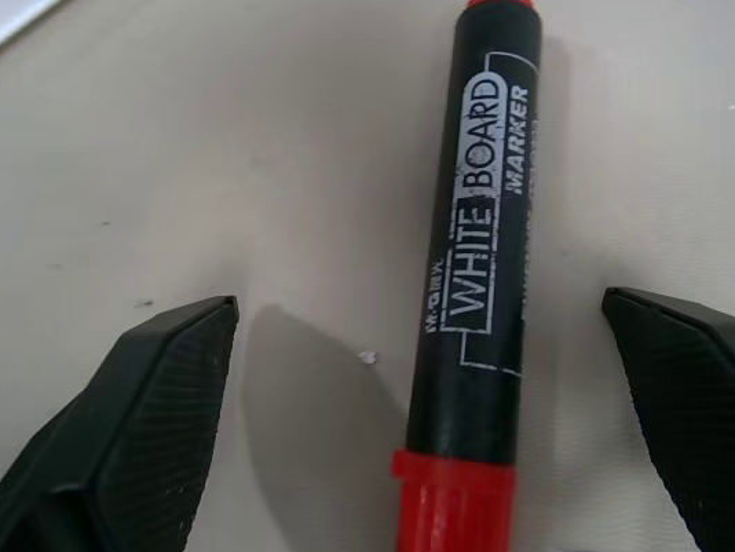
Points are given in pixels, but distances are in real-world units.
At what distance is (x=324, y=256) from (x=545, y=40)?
0.070m

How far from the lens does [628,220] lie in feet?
0.342

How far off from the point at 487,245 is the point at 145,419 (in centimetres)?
5.9

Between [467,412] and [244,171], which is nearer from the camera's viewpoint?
[467,412]

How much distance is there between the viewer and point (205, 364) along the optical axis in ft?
0.276

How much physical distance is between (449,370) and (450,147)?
0.137ft

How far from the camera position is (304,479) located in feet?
0.321

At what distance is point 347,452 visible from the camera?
0.099 m

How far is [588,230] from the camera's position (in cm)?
10.5

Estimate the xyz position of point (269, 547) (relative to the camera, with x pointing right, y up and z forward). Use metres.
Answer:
(-0.017, -0.047, 0.094)

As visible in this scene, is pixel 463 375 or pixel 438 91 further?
pixel 438 91

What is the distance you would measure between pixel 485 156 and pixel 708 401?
0.053 meters

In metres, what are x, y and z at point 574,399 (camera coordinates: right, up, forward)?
(0.037, -0.022, 0.097)

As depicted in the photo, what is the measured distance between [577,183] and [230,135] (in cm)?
7.5

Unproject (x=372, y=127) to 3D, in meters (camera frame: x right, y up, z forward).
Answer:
(0.001, 0.032, 0.117)

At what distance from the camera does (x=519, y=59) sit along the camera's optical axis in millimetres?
103

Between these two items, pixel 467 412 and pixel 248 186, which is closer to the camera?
pixel 467 412

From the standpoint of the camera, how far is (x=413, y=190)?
113 millimetres

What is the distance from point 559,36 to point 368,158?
52 millimetres

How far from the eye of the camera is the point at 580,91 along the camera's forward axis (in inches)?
4.44

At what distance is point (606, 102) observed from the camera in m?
0.111
